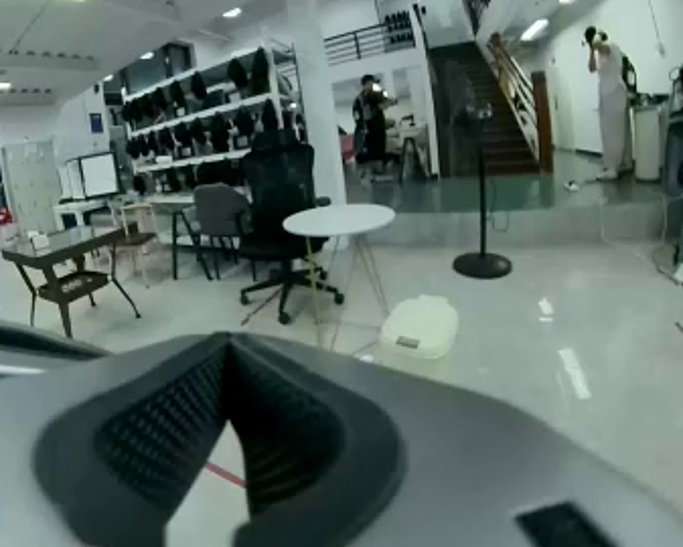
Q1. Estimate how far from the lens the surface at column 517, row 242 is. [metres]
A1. 2.53

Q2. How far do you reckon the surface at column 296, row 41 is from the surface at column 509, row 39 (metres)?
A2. 4.96

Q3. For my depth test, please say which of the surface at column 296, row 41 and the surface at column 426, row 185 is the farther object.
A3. surface at column 426, row 185

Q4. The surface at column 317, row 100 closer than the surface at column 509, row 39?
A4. yes

